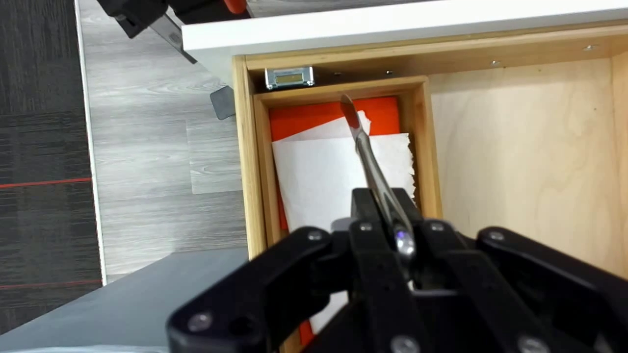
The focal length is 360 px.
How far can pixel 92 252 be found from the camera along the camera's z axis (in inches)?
47.50

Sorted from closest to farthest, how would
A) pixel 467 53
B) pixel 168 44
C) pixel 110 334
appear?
pixel 467 53 < pixel 110 334 < pixel 168 44

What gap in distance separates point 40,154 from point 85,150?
0.507 feet

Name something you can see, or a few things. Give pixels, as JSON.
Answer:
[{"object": "butter knife", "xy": [370, 162]}]

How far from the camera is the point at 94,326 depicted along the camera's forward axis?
0.549 meters

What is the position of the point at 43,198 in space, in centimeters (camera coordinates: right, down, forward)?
(-91.3, 7.1, 120.8)

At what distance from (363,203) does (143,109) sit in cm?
118.6

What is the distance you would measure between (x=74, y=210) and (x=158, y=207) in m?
0.302

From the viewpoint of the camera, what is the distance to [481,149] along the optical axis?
379mm

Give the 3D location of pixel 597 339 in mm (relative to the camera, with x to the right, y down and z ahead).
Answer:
(72, 42, 92)

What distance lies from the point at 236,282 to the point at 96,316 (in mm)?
643

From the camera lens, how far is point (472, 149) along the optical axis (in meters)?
0.379

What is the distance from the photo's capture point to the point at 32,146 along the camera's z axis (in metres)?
1.208

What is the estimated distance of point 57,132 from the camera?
3.947 ft

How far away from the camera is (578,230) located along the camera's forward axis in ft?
1.233

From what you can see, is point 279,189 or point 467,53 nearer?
point 467,53

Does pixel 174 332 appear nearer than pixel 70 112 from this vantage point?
Yes

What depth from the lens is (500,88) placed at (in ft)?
1.225
